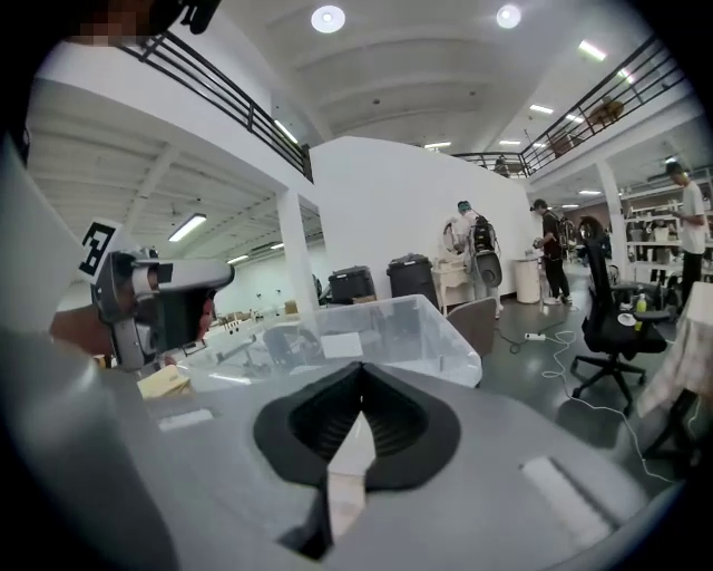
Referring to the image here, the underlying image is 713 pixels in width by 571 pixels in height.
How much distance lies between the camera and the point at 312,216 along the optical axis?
395.9 cm

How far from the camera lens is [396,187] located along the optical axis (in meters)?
2.65

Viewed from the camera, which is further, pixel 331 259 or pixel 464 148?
pixel 464 148

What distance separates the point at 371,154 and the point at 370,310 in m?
3.19

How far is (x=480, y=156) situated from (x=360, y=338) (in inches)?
241.76

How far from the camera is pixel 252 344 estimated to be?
1.676 ft

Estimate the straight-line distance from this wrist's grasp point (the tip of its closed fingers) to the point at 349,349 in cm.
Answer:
52.1

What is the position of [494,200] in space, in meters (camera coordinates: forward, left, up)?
(2.403, -2.403, 1.455)

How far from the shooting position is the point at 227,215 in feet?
8.58

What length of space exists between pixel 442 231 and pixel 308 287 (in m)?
2.31

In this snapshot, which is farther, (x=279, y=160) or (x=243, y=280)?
(x=243, y=280)

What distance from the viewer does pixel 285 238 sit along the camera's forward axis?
6.969 feet

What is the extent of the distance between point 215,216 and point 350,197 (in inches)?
101.48

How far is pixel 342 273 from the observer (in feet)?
7.25

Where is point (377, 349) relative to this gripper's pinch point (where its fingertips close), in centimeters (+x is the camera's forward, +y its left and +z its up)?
(46.6, -6.4, -19.3)

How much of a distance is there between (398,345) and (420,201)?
2.73 m

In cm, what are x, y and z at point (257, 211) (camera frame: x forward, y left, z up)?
(263.0, 185.6, 124.8)

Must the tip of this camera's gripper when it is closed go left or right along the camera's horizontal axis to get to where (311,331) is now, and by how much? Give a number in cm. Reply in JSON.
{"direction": "left", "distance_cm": 18.1}

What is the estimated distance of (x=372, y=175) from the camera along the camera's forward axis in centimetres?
269.1

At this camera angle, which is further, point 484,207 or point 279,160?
point 484,207

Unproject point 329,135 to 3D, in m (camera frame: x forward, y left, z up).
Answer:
(4.419, 1.034, 4.711)

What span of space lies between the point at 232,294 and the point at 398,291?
6718mm

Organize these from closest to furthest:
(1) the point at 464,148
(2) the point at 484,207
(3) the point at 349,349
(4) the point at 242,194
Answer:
(3) the point at 349,349 < (4) the point at 242,194 < (2) the point at 484,207 < (1) the point at 464,148

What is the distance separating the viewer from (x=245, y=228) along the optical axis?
3413mm

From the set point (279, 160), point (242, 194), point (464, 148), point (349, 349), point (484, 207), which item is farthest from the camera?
point (464, 148)

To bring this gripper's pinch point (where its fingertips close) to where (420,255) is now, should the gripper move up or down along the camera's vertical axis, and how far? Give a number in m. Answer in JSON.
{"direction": "up", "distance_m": 0.368}

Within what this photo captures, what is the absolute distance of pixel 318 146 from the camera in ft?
9.21
